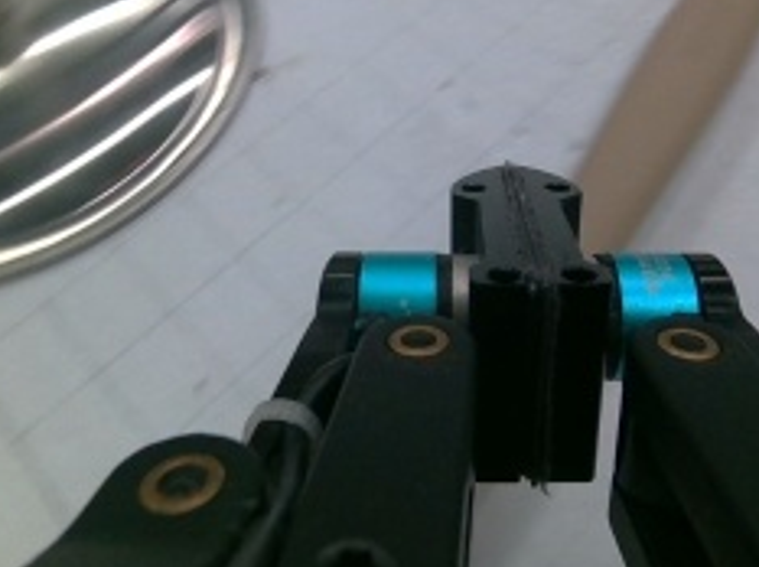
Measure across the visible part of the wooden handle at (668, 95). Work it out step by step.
Real size ~ 2.1 cm
Edges: (633, 73), (705, 119)
Size in the image = sqrt((705 - 633)**2 + (119 - 73)**2) = 85 px
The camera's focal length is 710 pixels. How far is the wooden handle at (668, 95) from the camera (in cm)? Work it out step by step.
Distance from the camera = focal length * real size / size in the image = 710 * 2.1 / 85 = 17.5 cm
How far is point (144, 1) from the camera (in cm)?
21.2
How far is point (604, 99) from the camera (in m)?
0.19
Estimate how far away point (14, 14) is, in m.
0.20
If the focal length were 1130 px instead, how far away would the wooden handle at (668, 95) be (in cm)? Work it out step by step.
Distance from the camera = focal length * real size / size in the image = 1130 * 2.1 / 85 = 27.9 cm
